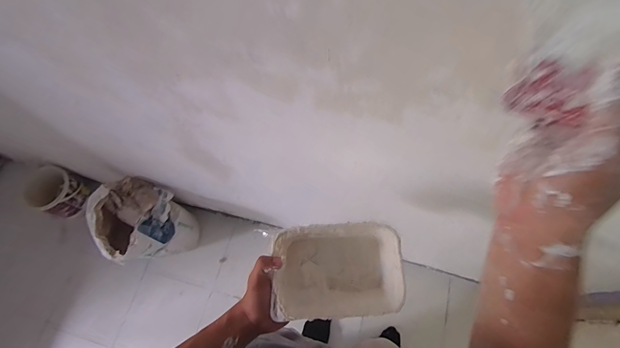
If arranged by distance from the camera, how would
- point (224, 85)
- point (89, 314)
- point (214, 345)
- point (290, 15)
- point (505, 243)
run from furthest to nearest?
point (89, 314) > point (224, 85) > point (214, 345) > point (290, 15) > point (505, 243)

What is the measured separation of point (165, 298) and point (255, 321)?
1073 millimetres

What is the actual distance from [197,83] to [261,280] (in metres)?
0.303

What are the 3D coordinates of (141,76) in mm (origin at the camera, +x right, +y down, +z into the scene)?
(-268, -155, 548)

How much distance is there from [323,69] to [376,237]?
26.3cm

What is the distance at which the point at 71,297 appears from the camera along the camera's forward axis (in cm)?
149.4

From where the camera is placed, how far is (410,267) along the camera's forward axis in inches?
50.87

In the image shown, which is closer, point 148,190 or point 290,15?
point 290,15

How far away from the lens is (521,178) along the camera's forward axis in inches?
9.84

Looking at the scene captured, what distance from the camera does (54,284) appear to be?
153.7 centimetres

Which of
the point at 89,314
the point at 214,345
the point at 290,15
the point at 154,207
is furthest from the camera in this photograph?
the point at 89,314

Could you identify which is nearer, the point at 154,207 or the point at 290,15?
the point at 290,15

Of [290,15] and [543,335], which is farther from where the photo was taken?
[290,15]

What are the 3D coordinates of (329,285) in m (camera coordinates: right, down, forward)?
(0.030, 0.170, 0.523)

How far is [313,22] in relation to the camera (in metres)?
0.339

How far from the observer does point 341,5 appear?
0.310 meters

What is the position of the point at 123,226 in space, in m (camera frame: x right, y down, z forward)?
(-0.700, 0.197, 1.292)

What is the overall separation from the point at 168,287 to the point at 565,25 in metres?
1.485

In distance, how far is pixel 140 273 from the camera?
1417mm

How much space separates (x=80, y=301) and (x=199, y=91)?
1.368 meters

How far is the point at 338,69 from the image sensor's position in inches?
15.61

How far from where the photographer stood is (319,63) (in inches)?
15.68

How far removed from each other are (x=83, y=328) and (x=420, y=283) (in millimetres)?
1334
